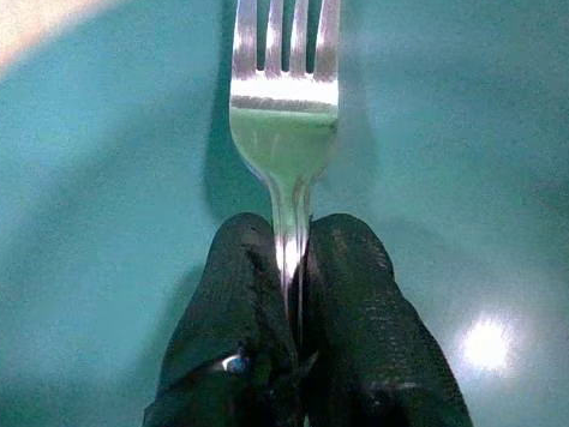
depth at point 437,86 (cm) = 11.0
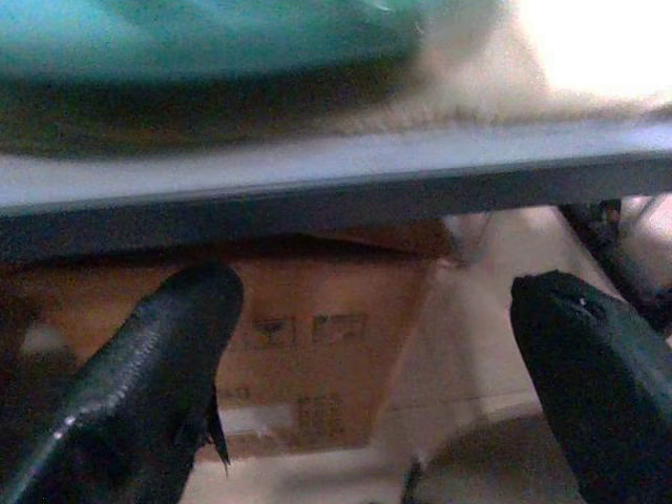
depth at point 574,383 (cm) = 7.4
